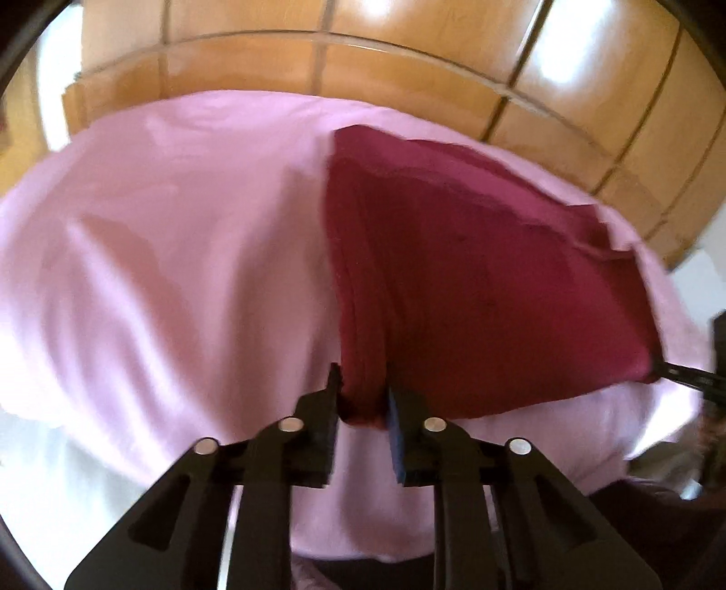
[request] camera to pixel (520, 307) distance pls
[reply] 17.5 centimeters
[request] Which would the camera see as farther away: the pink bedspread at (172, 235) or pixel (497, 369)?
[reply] The pink bedspread at (172, 235)
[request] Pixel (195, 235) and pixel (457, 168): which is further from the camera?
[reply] Pixel (457, 168)
